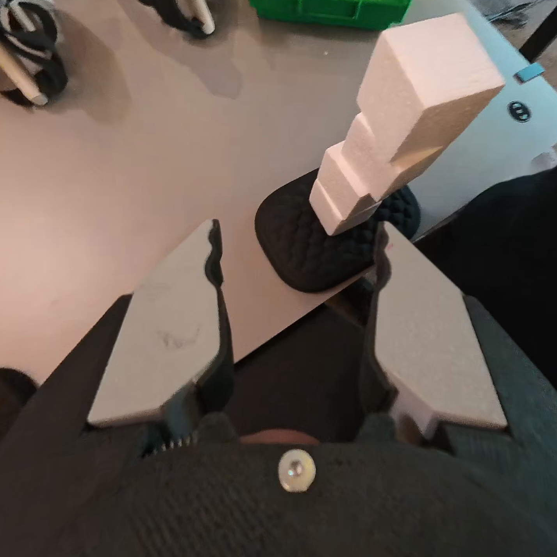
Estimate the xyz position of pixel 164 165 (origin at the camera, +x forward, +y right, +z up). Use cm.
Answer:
(36.5, -13.1, 13.4)

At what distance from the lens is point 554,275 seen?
0.214 metres

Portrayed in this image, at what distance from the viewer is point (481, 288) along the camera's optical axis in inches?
10.30

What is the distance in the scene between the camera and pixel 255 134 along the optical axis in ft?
1.235

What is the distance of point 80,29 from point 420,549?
57.3 centimetres

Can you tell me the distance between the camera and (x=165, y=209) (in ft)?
1.161

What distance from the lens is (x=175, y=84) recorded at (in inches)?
15.20

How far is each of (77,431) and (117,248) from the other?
31.5 cm

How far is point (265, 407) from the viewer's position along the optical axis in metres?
0.317

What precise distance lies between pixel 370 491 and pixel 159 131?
41.6 centimetres

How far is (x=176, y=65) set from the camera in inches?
15.40

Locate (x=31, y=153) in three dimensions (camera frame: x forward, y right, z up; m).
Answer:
(0.361, -0.275, 0.143)

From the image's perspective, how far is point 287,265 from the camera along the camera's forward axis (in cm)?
32.9

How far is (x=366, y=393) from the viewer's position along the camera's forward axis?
7.7 cm

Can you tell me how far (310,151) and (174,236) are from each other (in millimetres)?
189

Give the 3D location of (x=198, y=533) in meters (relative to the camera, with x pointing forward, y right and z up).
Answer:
(0.048, -0.011, -0.035)

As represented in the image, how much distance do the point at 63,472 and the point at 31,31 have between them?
19.23 inches
